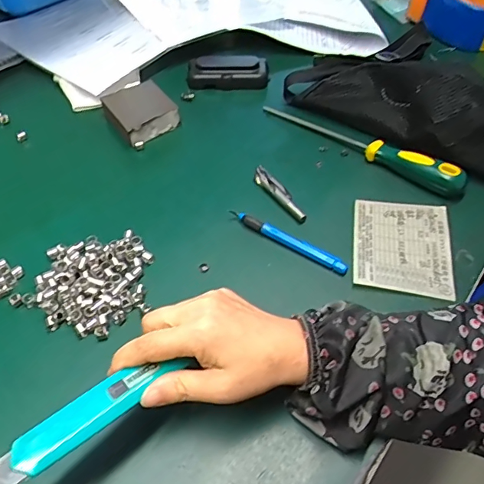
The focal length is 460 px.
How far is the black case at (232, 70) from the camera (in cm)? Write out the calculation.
Edge pixels: (187, 72), (268, 72)
Physical span across the line of sight ~ 10.8 cm
Span in pixels = 268 - 187 = 81 px
Distance from the camera = focal length * physical span / span in pixels = 460 * 10.8 / 81 = 61.3 cm
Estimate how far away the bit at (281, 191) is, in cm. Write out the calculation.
Edge pixels: (255, 171), (306, 218)
Physical span across the line of sight ~ 7.2 cm
Span in pixels = sqrt((306 - 255)**2 + (218 - 171)**2) = 69 px
Distance from the camera = focal length * physical span / span in pixels = 460 * 7.2 / 69 = 48.0 cm
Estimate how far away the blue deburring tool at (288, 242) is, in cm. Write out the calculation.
Edge pixels: (229, 211), (347, 270)
Physical span across the line of sight ~ 12.3 cm
Span in pixels = sqrt((347 - 229)**2 + (270 - 211)**2) = 132 px
Distance from the camera = focal length * physical span / span in pixels = 460 * 12.3 / 132 = 42.9 cm
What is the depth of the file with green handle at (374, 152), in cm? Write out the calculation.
Edge pixels: (263, 110), (467, 179)
Physical span across the line of sight ~ 23.4 cm
Span in pixels = sqrt((467 - 263)**2 + (179 - 110)**2) = 215 px
Distance from the camera = focal length * physical span / span in pixels = 460 * 23.4 / 215 = 50.1 cm
